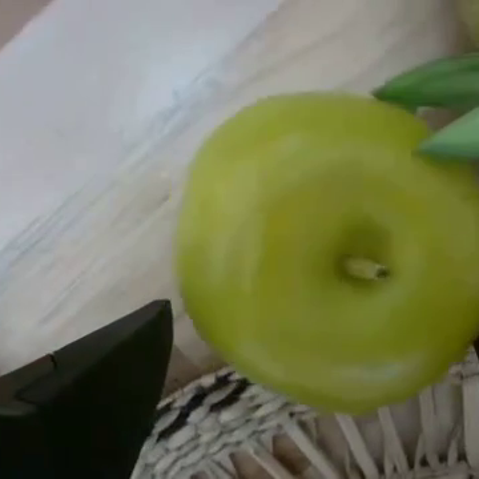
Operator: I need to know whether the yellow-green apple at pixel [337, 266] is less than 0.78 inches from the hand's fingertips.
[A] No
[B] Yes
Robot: A
